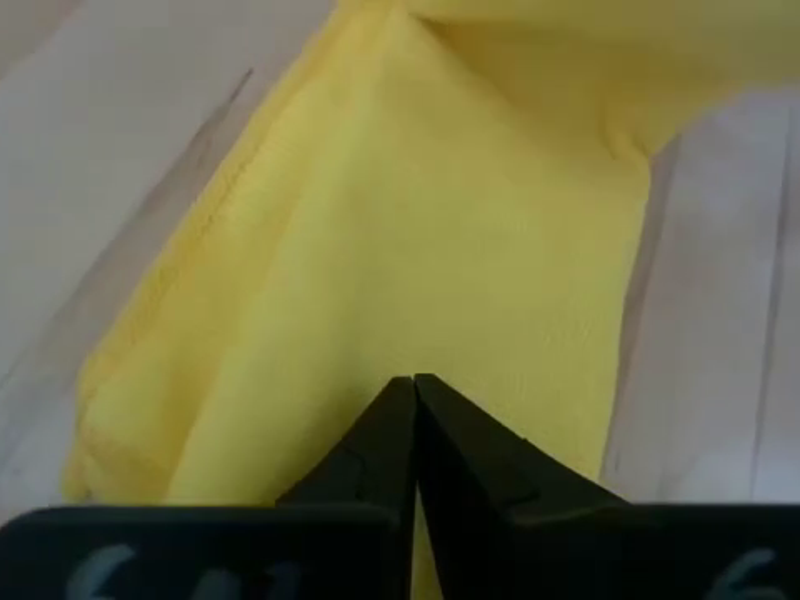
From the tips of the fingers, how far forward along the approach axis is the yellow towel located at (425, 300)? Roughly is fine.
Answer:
1 in
